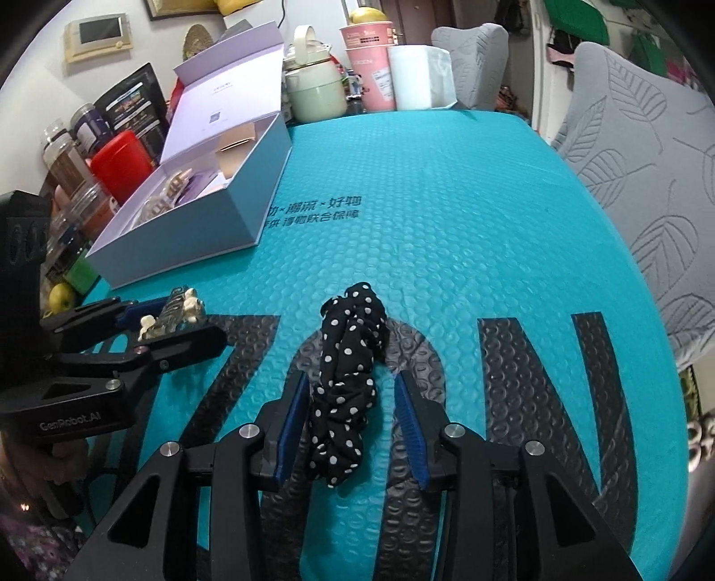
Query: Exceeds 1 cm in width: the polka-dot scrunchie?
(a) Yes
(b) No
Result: a
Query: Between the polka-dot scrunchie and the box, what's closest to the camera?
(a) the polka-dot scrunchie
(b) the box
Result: a
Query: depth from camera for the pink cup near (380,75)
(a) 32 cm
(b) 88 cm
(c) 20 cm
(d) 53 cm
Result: a
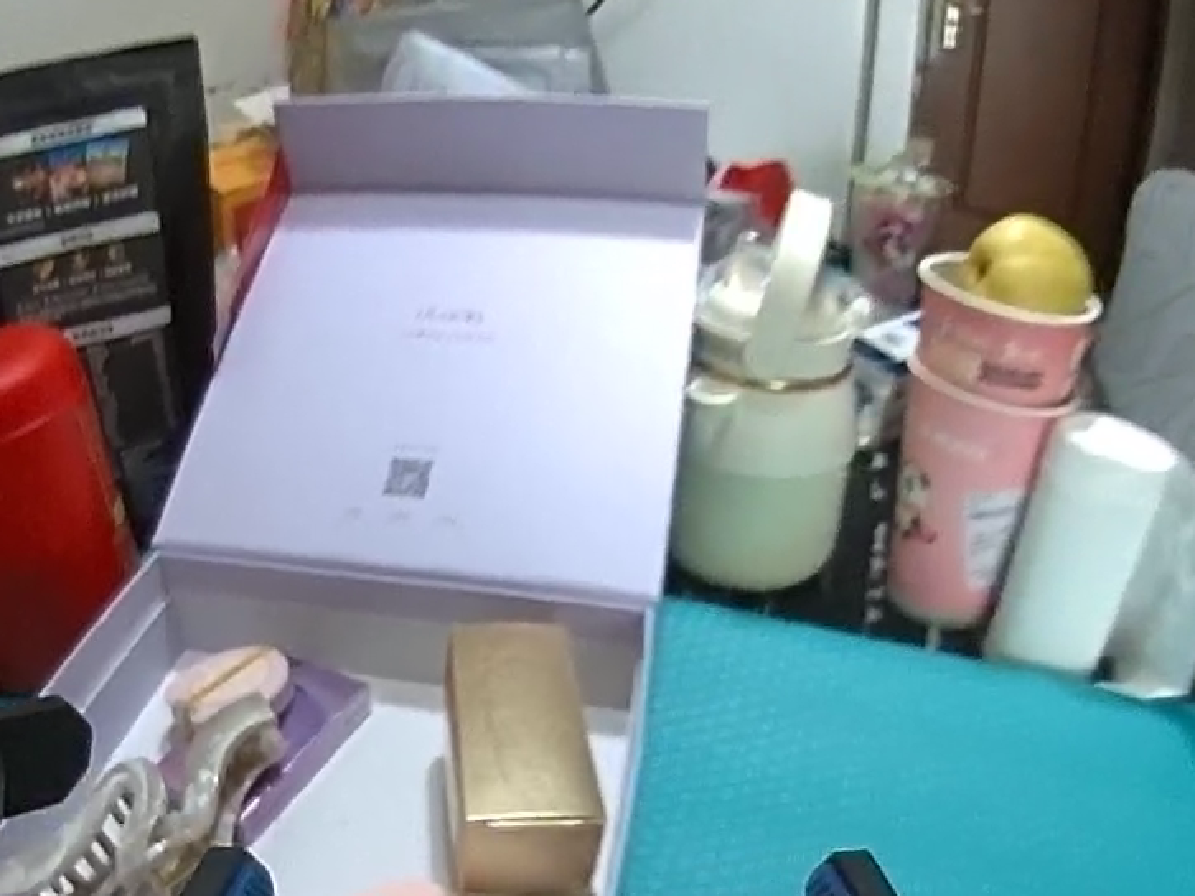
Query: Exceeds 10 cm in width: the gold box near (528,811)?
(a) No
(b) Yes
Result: a
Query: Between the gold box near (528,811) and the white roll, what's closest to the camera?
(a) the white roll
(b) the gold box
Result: b
